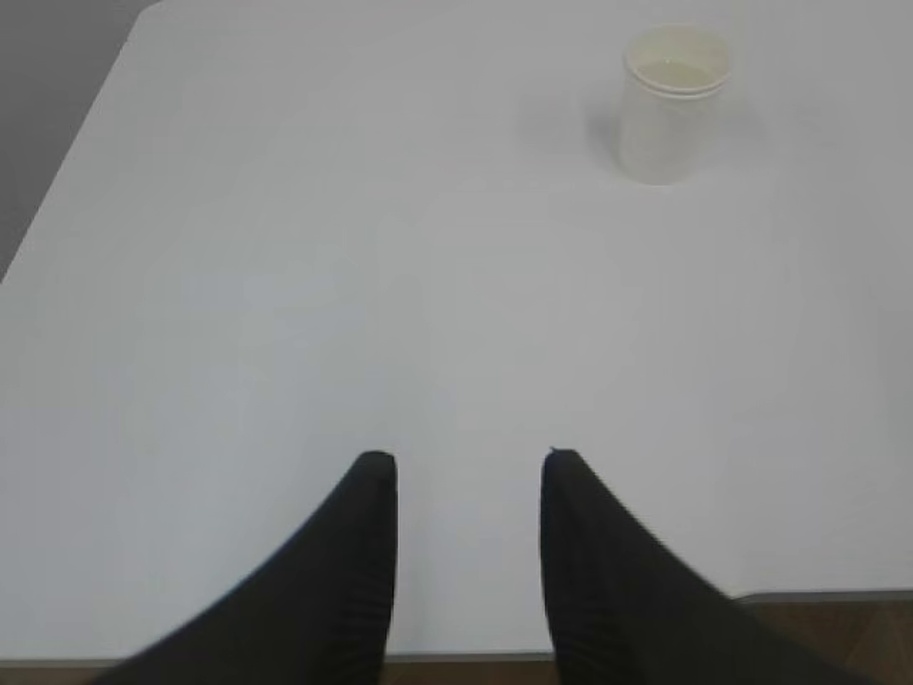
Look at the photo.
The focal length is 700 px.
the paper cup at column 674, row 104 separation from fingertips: 15.3 inches
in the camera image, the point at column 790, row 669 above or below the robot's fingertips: below
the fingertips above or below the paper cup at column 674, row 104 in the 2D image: below
